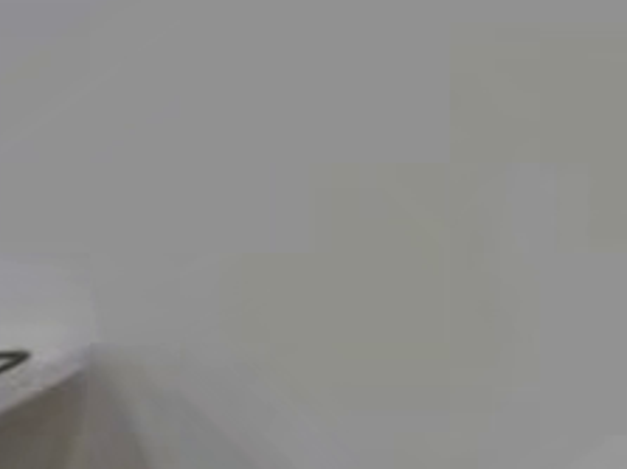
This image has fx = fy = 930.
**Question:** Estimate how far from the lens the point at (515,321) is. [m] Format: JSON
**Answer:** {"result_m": 0.661}

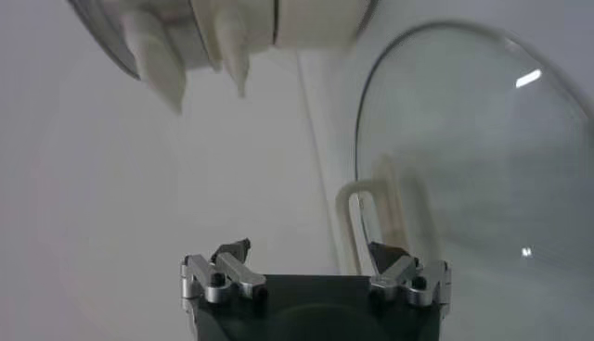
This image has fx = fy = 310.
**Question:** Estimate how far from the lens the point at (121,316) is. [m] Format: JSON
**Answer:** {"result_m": 0.534}

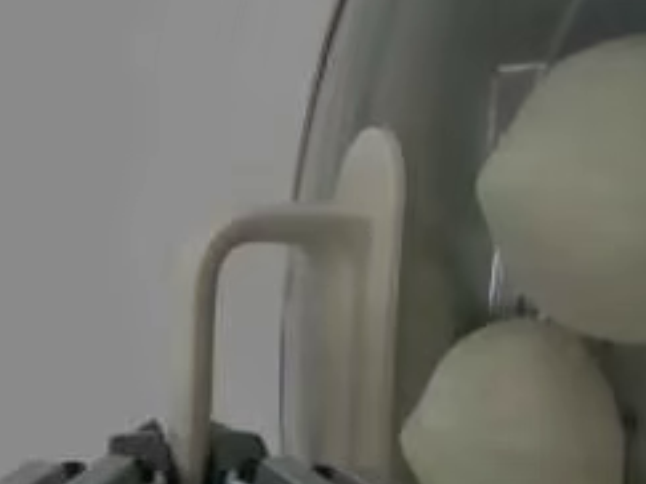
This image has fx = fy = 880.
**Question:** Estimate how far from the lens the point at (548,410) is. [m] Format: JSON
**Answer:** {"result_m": 0.278}

